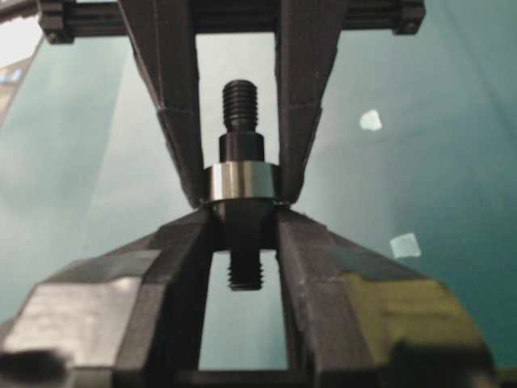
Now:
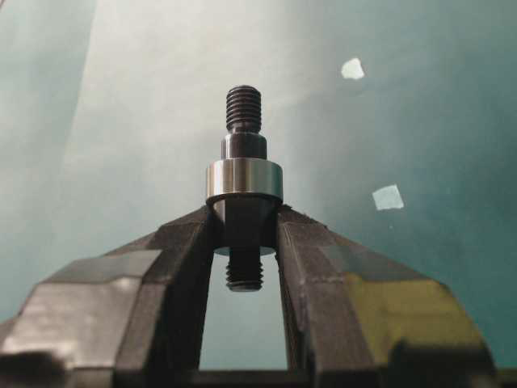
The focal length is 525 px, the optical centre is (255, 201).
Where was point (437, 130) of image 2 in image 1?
[453, 181]
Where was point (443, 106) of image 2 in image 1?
[458, 158]
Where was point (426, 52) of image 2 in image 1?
[442, 105]
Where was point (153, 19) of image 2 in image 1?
hidden
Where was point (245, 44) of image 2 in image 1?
[268, 95]
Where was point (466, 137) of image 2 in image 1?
[481, 188]
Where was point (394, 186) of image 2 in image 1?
[411, 234]
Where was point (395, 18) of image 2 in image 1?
[412, 73]
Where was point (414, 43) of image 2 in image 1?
[430, 97]
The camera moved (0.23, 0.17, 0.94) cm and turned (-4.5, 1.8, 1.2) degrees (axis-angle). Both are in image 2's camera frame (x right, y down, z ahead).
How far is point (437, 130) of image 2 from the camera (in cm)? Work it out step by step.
Same point in image 1: (453, 181)
Lens distortion: small
Corrected for the turn = (453, 181) rotated by (4.5, -1.8, -1.2) degrees = (435, 136)
Disparity in y = 136 − 130 = 6 px, too small to triangulate
Estimated depth ≈ 25.3 cm
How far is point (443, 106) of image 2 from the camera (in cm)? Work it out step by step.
Same point in image 1: (458, 158)
Lens distortion: small
Corrected for the turn = (458, 158) rotated by (4.5, -1.8, -1.2) degrees = (440, 113)
Disparity in y = 113 − 106 = 7 px, too small to triangulate
Estimated depth ≈ 26.0 cm
